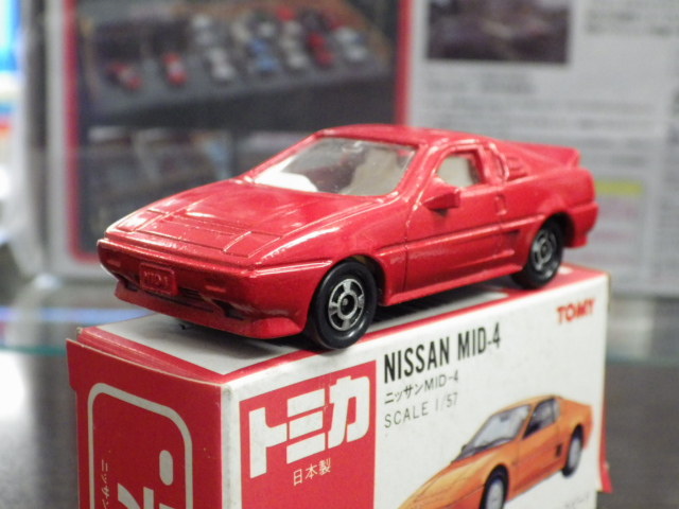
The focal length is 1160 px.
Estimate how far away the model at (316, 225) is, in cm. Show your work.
Edges: (114, 295), (579, 154)
Physical size ≈ 6.7 cm
Size in pixels = √((579 - 114)² + (295 - 154)²) = 486 px
Depth = focal length · physical size / size in pixels = 1160 · 6.7 / 486 = 16.0 cm
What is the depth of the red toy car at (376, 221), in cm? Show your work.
Edges: (118, 297), (580, 155)
Physical size ≈ 6.7 cm
Size in pixels = √((580 - 118)² + (297 - 155)²) = 483 px
Depth = focal length · physical size / size in pixels = 1160 · 6.7 / 483 = 16.1 cm
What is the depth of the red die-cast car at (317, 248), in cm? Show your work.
Edges: (116, 296), (579, 153)
Physical size ≈ 6.7 cm
Size in pixels = √((579 - 116)² + (296 - 153)²) = 485 px
Depth = focal length · physical size / size in pixels = 1160 · 6.7 / 485 = 16.0 cm
